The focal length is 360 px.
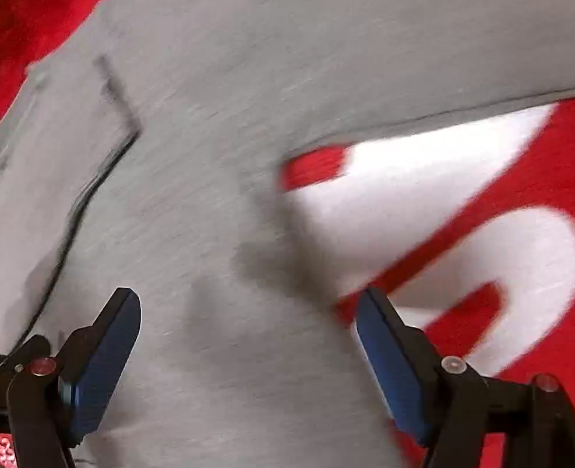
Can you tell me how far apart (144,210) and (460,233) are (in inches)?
6.94

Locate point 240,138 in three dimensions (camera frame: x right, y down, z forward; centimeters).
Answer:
(-2.3, -4.8, 17.6)

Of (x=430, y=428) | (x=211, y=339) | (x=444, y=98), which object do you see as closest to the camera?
(x=430, y=428)

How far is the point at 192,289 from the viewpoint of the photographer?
194 mm

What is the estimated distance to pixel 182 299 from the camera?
19.7 cm

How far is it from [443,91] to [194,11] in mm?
153

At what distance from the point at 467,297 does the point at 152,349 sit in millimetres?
182

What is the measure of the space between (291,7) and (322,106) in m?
0.06

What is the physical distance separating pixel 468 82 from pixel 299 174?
0.09 meters

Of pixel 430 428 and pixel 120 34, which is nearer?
pixel 430 428

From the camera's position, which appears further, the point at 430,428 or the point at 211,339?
the point at 211,339

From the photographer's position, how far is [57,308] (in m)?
0.27

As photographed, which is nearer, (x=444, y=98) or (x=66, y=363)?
(x=66, y=363)

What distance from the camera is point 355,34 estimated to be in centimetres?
14.6

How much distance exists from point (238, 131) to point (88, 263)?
157 mm

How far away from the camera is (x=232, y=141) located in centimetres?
17.9

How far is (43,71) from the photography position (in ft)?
0.85

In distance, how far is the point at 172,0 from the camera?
19.1 centimetres

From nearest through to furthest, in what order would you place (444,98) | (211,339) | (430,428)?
(430,428) → (444,98) → (211,339)

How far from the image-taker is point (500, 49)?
12.1cm

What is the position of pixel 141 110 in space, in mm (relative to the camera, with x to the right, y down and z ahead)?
(-93, -79, 207)

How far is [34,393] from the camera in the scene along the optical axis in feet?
0.19

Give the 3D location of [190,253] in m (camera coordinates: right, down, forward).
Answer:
(-0.053, 0.011, 0.194)
